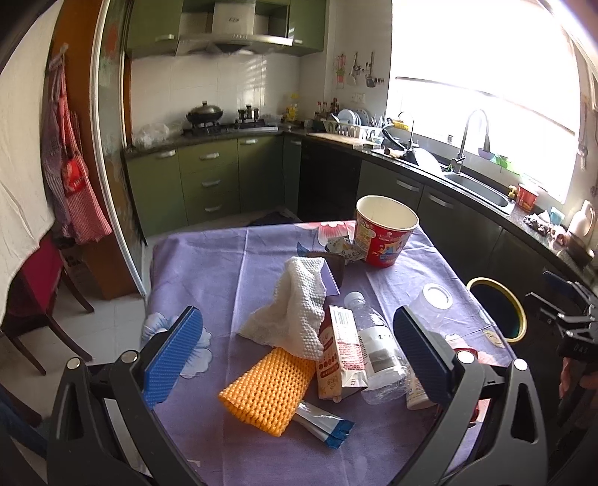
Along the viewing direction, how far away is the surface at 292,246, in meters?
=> 0.494 meters
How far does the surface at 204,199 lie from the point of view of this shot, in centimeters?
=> 169.2 centimeters
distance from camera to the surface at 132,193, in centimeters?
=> 134.3 centimeters
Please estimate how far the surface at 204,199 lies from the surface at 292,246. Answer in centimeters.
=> 144.6 centimeters
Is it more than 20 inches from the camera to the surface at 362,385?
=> No
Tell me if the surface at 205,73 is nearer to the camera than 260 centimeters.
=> Yes
